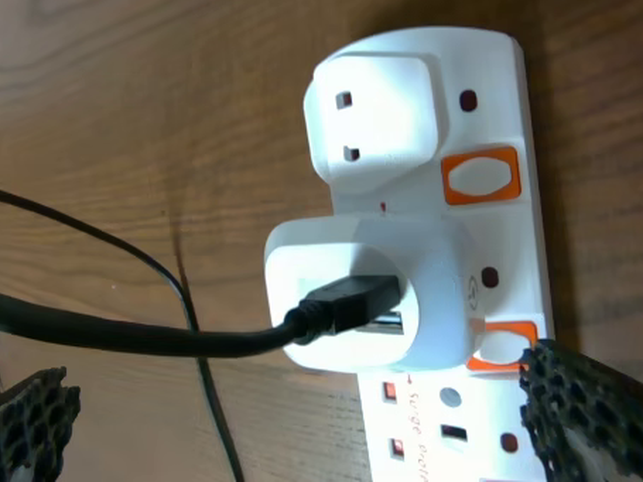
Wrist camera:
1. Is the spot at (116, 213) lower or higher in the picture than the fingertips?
Higher.
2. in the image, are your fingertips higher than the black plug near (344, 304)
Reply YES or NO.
NO.
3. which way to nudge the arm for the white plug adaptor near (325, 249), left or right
Right.
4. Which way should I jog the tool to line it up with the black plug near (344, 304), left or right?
Right.
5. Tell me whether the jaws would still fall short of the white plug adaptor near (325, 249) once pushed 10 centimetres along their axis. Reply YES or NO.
NO.
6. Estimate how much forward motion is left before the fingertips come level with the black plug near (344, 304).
0.016 metres.
